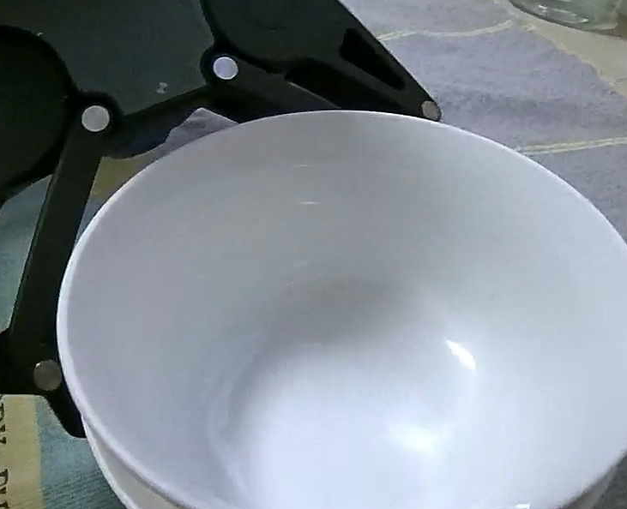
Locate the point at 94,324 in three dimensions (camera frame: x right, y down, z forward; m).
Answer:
(-0.039, 0.011, 0.110)

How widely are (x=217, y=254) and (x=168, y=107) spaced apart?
0.04 meters

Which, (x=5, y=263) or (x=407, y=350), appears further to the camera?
(x=5, y=263)

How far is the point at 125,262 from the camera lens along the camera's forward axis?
124mm

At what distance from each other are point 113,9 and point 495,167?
10.5cm

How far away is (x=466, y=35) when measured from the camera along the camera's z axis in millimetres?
408

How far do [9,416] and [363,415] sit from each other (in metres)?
0.13

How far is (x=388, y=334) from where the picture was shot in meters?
0.15

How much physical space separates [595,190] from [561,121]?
6.2cm

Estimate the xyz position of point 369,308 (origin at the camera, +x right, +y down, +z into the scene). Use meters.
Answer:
(0.013, 0.013, 0.151)

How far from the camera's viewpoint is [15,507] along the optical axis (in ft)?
0.56

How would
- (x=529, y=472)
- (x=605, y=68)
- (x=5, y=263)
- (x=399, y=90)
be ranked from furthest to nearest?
1. (x=605, y=68)
2. (x=5, y=263)
3. (x=399, y=90)
4. (x=529, y=472)

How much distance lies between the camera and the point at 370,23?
420mm

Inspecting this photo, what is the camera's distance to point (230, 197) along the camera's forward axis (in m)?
0.14

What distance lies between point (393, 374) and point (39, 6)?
12.9 cm

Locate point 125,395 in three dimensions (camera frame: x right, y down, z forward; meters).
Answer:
(-0.034, 0.024, 0.110)

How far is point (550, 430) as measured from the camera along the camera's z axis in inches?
4.63

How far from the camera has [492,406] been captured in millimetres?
135

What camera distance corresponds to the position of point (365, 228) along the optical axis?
148mm

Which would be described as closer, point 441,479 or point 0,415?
point 441,479

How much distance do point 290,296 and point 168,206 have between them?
0.04 m

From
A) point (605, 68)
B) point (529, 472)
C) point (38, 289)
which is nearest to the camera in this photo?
point (529, 472)

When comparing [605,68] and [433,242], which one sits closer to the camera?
[433,242]
